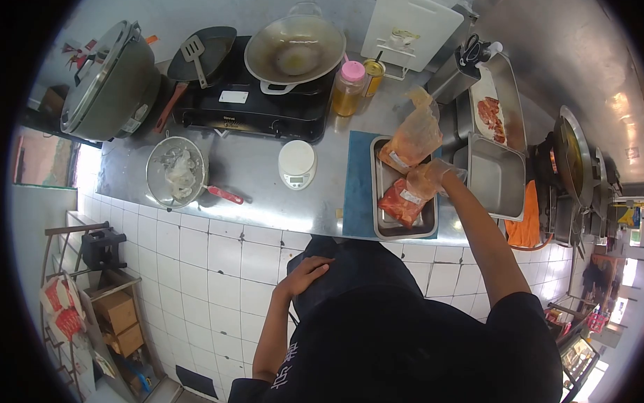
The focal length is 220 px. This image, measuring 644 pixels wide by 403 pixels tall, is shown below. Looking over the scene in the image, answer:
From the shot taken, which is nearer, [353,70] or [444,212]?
[353,70]

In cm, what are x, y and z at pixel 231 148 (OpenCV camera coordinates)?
(-32.1, -18.6, 69.1)

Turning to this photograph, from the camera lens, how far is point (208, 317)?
4.948ft

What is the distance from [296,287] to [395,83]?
84.2 cm

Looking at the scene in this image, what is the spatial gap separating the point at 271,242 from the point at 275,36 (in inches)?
51.66

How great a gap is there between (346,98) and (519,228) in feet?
3.030

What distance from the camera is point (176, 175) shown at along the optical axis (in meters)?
0.532

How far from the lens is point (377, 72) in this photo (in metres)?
0.558

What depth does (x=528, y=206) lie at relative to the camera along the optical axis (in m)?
0.659

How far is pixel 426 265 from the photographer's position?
1.468 meters

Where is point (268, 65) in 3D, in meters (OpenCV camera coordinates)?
(-0.160, -0.384, 0.506)

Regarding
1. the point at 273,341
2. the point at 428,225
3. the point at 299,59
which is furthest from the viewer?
the point at 428,225

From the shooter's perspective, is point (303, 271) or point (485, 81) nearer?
point (303, 271)

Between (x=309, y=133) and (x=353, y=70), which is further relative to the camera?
(x=309, y=133)

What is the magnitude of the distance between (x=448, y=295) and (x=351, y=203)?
147.5 centimetres

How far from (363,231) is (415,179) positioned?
8.81 inches

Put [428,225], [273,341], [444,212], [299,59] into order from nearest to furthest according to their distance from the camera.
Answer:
[273,341]
[299,59]
[428,225]
[444,212]

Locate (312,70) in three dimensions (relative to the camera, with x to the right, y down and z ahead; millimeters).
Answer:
(-34, -373, 528)

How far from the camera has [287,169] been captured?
2.121 ft

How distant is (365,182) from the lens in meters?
0.670

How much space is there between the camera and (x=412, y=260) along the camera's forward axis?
147.7 centimetres

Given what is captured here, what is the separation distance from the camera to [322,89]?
1.849ft

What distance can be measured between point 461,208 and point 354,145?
1.253 feet
